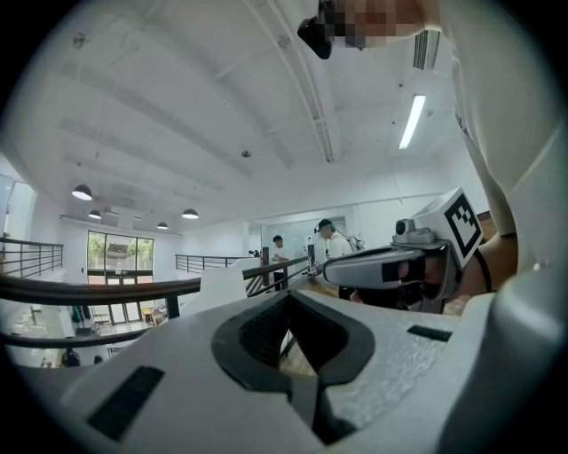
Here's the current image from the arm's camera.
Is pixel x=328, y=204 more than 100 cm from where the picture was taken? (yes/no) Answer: yes
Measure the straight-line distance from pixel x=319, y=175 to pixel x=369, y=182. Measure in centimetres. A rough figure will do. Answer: approx 141 cm
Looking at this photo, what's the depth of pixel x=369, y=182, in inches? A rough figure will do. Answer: It's roughly 121 in from the lens.
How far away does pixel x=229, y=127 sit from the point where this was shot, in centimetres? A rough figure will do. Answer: It's roughly 253 cm from the lens.
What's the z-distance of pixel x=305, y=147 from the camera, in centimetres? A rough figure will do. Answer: It's roughly 330 cm from the lens.
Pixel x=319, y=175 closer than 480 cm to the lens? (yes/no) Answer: yes
